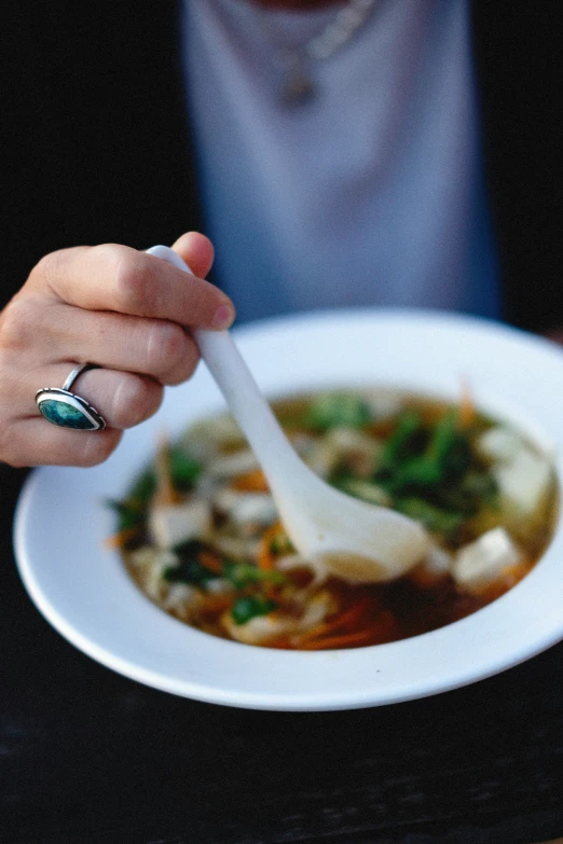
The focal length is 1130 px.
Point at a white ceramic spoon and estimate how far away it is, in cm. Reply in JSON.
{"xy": [305, 492], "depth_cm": 36.4}
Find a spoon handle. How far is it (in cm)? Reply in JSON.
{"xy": [242, 392], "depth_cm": 34.9}
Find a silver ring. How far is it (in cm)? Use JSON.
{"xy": [69, 404], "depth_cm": 34.1}
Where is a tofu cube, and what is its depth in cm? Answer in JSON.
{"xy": [484, 561], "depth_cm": 37.1}
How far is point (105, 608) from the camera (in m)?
0.345
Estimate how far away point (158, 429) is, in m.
0.454
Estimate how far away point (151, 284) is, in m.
0.321
